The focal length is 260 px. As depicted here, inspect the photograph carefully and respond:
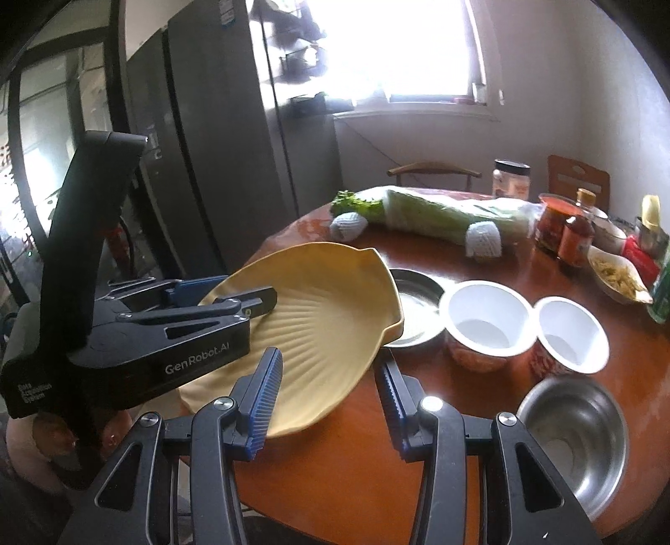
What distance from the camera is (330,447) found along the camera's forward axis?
195mm

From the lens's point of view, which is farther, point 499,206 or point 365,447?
point 499,206

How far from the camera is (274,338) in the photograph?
6.36 inches

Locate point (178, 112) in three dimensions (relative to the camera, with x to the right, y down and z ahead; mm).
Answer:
(-676, -775, 802)

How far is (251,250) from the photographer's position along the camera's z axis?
1.141 meters

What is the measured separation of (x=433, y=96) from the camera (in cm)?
102.9

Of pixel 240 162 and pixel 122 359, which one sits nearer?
pixel 122 359

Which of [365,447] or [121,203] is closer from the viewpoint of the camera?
[121,203]

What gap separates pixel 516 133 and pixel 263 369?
1544mm

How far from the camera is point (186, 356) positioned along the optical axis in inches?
3.44

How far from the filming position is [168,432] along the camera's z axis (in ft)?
0.202

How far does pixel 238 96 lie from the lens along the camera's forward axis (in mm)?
702

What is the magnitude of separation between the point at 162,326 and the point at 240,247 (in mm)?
1139

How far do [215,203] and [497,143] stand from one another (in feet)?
4.782

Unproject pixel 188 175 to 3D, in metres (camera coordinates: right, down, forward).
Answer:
(-0.670, -0.524, 1.003)

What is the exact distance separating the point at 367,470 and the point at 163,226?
1621 mm

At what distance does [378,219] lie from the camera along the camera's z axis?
0.480 metres

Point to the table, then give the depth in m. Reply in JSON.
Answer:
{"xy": [368, 470], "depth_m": 0.173}
